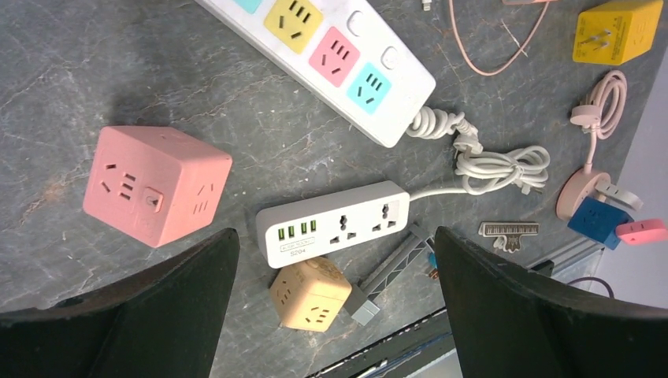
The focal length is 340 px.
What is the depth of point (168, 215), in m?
0.201
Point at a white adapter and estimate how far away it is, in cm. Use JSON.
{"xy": [309, 227], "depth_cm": 31.8}
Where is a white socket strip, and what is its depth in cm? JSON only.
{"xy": [328, 39], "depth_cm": 25.7}
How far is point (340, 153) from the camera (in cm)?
33.8
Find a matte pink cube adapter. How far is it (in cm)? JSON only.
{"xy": [158, 171], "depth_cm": 19.8}
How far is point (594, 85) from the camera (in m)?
0.497
